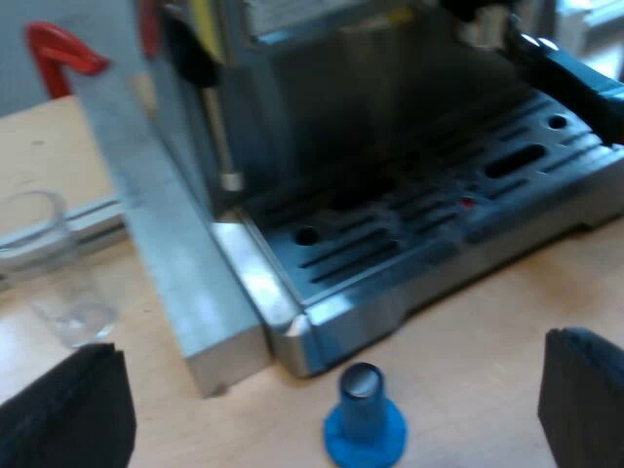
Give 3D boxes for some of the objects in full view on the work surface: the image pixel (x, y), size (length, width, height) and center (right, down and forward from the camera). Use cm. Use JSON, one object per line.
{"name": "metal bar", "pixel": [214, 323], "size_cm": [38.1, 5.3, 5.2], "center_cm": [-13.4, -3.0, 50.9]}

